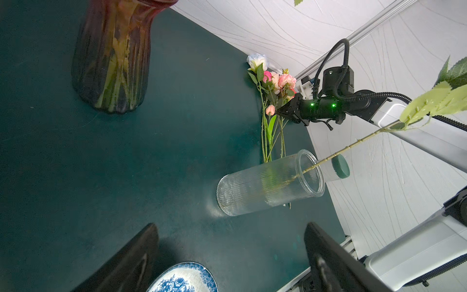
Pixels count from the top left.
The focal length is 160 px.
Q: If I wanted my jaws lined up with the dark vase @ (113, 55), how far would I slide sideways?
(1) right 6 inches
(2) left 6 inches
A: 2
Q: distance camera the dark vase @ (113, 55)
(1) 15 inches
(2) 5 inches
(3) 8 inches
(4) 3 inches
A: 3
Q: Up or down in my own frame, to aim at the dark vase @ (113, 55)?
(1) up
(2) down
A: 1
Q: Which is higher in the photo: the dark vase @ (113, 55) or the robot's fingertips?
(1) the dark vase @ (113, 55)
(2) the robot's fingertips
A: 1
